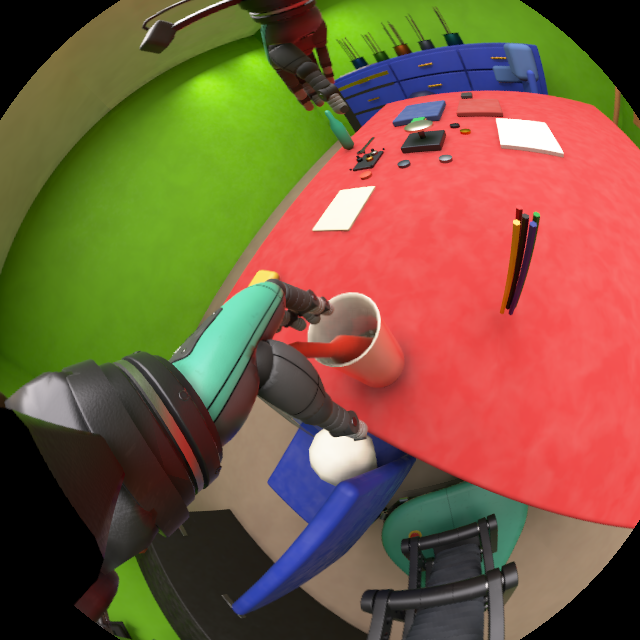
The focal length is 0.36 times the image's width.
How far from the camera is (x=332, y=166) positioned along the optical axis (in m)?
0.857

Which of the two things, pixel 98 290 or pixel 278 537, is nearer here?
pixel 278 537

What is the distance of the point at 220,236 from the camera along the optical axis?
2.514m

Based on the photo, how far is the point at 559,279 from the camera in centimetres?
22.7

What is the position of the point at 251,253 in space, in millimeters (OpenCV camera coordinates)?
(-845, -820, 2637)

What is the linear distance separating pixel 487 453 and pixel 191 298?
2906mm

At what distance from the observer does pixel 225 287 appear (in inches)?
102.81

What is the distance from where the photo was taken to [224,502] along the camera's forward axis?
1.216 meters

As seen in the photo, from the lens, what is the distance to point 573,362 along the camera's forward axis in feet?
0.578

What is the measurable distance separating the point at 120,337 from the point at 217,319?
9.357ft

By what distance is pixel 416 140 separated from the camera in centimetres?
58.1

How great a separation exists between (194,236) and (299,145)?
2192mm

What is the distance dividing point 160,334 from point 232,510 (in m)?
2.071

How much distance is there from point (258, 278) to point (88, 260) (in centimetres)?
241.7

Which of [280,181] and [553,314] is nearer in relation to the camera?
[553,314]

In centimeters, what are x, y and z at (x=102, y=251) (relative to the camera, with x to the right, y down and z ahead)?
(-227.9, -71.8, 152.4)

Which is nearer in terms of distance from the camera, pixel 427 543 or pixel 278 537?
pixel 427 543

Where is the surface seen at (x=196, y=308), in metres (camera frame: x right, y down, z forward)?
(-1.532, -0.143, 2.535)

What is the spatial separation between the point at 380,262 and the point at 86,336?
2925 mm

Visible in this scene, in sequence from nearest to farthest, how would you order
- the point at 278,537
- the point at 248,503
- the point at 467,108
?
the point at 467,108 → the point at 278,537 → the point at 248,503

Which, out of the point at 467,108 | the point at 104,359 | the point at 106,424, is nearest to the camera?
the point at 106,424

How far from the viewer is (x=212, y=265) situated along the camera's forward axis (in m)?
2.549

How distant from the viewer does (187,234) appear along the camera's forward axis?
2206 mm
